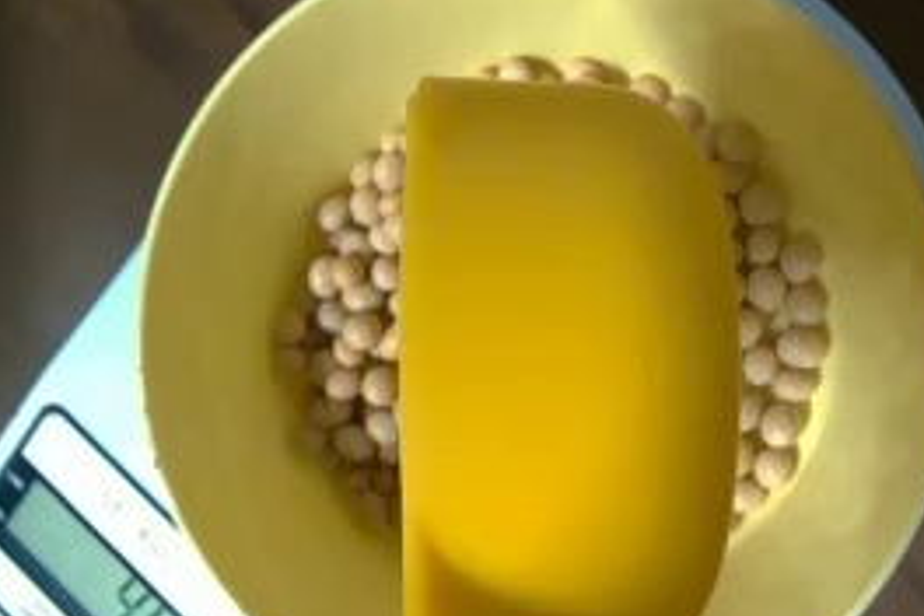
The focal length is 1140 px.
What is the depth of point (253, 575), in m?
0.184
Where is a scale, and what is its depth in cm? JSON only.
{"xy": [68, 554], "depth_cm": 26.4}
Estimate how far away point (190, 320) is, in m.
0.185
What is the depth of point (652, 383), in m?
0.099
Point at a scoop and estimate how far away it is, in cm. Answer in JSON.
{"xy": [565, 523], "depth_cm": 9.7}
